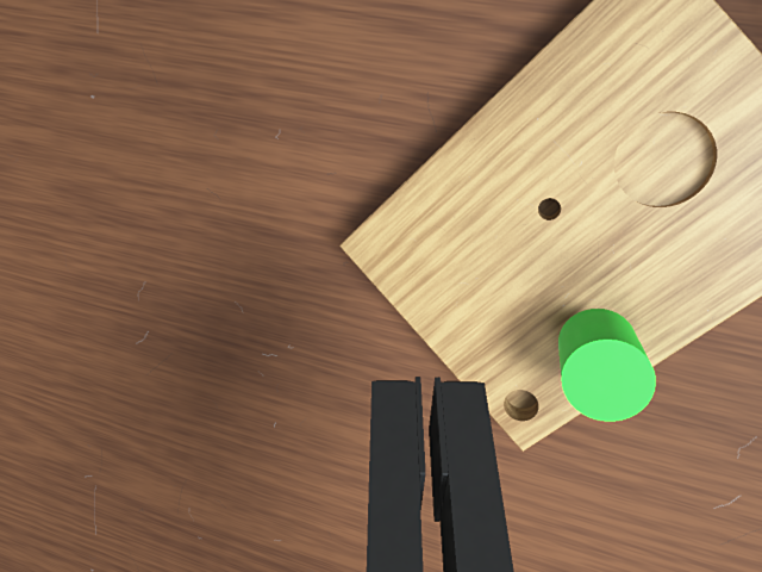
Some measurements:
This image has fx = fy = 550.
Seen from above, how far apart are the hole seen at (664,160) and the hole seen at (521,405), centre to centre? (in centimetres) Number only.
12
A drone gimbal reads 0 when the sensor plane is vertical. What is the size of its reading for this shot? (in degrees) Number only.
69
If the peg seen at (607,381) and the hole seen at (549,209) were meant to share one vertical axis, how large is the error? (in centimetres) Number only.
6
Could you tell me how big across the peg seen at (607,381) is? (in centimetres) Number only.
3
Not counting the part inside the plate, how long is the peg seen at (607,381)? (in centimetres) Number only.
4
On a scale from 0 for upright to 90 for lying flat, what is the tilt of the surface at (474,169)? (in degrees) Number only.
90
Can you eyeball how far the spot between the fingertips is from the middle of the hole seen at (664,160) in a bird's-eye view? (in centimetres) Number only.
8
